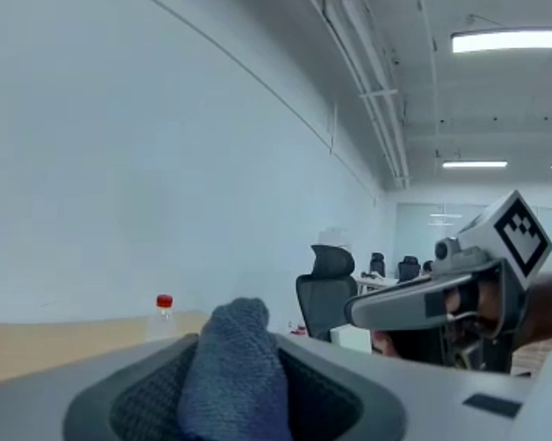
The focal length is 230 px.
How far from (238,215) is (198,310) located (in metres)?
0.57

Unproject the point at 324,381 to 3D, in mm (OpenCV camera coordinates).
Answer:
(17, 52, 67)

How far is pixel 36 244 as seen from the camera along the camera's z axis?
0.51m

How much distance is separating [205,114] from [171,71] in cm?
27.3

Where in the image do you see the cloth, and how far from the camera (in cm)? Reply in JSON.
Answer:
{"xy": [236, 397], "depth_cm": 6.6}

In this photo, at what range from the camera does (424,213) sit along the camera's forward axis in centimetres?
450.0

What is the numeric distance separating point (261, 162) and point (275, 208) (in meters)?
0.34

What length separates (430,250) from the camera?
4282 mm

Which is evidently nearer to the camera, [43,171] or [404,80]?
[43,171]

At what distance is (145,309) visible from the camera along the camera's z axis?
32.95 inches

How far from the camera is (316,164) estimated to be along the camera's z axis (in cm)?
213.8

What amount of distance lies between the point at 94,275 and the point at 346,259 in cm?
120.7

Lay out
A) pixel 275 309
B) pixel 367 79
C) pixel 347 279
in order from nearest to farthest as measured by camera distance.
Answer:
pixel 347 279
pixel 275 309
pixel 367 79

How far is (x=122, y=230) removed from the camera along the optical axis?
76.6 cm

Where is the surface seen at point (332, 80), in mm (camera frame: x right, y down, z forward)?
(692, -1593, 2467)

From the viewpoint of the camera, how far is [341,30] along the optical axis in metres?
1.52

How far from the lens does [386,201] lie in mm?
4886

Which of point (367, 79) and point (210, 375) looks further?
point (367, 79)
